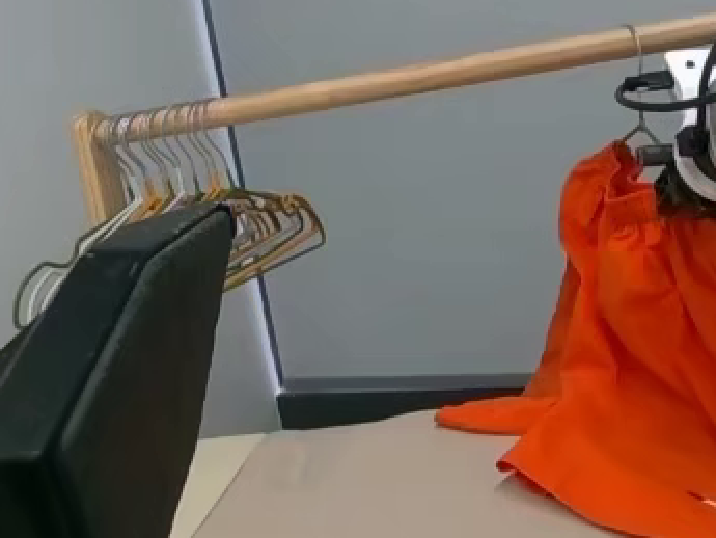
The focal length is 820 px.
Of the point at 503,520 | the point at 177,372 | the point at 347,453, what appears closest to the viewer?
the point at 177,372

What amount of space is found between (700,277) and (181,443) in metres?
0.542

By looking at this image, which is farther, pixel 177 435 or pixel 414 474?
pixel 414 474

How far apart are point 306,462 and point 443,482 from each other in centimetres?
13.7

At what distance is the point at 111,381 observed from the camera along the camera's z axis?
7.0cm

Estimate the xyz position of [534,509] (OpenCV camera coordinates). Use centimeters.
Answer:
(11.6, 15.7, 54.5)

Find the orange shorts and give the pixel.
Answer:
[665,350]

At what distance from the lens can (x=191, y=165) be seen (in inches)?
30.73

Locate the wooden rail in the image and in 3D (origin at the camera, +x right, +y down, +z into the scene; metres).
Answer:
[449, 73], at (0.078, -0.167, 0.684)

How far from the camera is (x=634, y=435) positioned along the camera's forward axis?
593 millimetres

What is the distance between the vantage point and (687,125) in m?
0.512

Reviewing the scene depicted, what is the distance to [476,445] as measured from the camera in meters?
0.653

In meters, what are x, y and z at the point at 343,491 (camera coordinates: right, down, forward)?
(-0.009, 0.165, 0.635)

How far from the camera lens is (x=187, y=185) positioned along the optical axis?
2.583 feet

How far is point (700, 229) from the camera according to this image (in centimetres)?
55.9

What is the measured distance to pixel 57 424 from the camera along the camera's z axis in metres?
0.066

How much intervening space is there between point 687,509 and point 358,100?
43.7 centimetres

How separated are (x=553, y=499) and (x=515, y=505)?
2.5cm

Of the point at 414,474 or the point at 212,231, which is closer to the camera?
the point at 212,231
